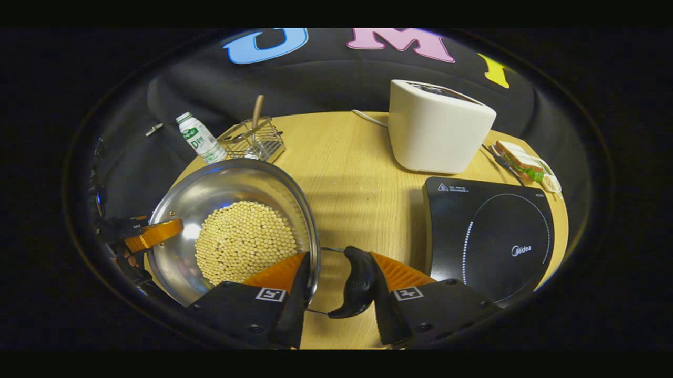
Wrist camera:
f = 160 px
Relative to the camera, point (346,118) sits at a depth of 0.39 meters.
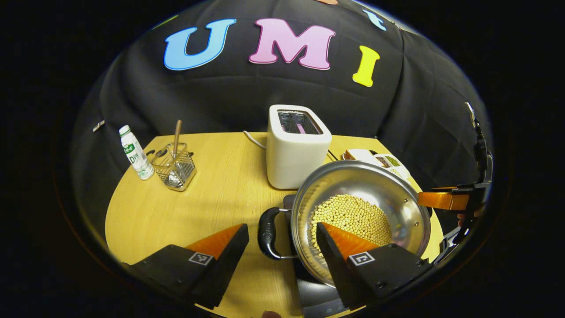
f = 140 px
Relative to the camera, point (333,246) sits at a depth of 0.09 meters.
